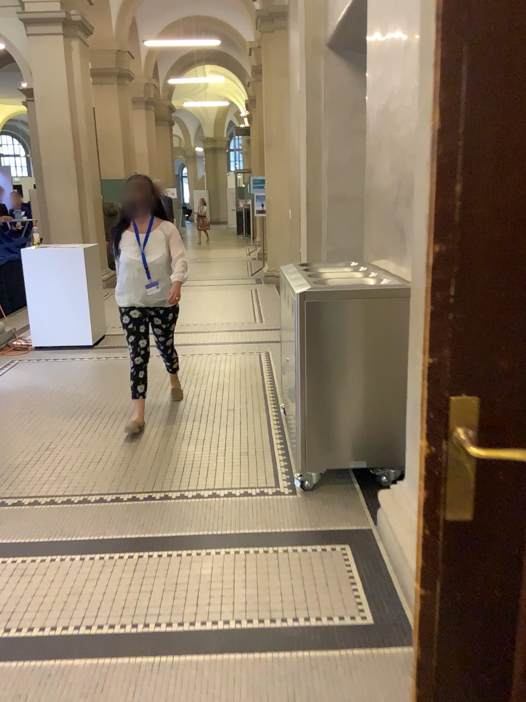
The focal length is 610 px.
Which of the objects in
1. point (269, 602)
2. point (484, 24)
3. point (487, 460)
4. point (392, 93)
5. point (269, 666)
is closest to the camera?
point (484, 24)

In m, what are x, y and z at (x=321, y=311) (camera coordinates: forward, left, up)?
(2.80, -0.27, 0.18)

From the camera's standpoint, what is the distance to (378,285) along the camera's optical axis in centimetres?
282

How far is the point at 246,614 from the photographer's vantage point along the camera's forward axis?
2.15 metres

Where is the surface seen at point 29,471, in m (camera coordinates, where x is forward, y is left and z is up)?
(3.35, 1.28, -0.66)

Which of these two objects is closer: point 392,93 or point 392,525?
point 392,525

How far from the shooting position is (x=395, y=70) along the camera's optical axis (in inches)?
117

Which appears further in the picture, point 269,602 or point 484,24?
point 269,602

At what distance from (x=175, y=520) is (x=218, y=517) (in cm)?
20

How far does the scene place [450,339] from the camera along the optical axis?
1030mm

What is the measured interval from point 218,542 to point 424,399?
174 centimetres

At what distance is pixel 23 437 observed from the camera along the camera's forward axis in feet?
12.6

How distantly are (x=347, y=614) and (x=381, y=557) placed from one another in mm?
384

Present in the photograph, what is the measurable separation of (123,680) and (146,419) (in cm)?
228

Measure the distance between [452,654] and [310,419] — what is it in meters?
1.67

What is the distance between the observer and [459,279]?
1.02m

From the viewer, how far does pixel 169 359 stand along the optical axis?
396 centimetres

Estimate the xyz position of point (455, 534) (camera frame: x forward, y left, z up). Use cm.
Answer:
(108, -34, -32)

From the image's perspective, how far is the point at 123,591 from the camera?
2.29m

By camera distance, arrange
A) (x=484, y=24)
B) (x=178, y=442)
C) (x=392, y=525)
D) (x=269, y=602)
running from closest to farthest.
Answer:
(x=484, y=24)
(x=269, y=602)
(x=392, y=525)
(x=178, y=442)

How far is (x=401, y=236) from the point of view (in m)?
2.96

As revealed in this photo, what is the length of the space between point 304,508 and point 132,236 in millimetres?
2044

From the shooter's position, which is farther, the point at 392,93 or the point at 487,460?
the point at 392,93
